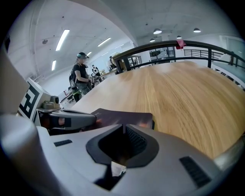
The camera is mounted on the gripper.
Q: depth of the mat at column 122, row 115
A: 15.3 centimetres
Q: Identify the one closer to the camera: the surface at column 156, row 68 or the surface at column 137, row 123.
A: the surface at column 137, row 123
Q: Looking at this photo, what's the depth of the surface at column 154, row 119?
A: 12.1 centimetres
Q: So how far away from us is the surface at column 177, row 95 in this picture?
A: 14.5 centimetres
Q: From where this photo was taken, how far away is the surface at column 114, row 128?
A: 9.0 centimetres
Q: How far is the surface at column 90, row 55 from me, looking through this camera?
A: 441.1 centimetres
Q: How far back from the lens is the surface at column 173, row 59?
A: 57.0 centimetres
